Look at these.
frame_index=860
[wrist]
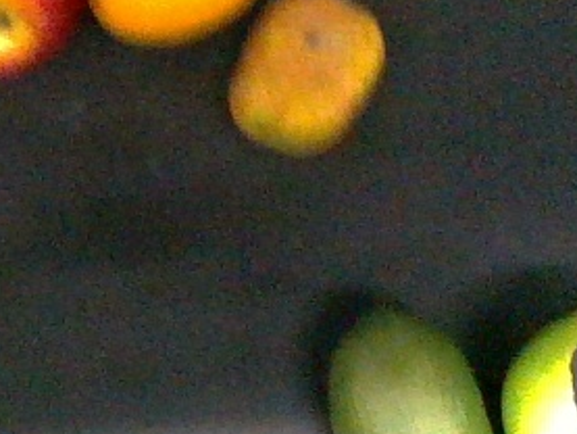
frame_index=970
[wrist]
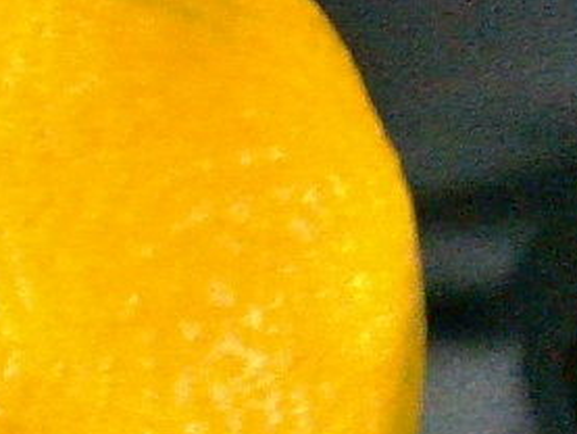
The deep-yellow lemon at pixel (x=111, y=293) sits 2.4 inches from the camera.
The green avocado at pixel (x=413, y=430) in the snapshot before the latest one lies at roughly 10.5 inches from the camera.
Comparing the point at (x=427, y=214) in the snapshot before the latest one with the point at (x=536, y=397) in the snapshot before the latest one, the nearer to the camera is the point at (x=536, y=397) in the snapshot before the latest one.
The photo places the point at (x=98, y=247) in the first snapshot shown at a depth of 12.9 inches.
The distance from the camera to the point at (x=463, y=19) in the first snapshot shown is 14.6 inches.
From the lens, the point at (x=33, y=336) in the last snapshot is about 2.4 inches away.
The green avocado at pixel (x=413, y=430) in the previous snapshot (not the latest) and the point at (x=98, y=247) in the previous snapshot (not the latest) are 5.4 inches apart.
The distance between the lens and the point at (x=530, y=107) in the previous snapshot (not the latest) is 14.1 inches.
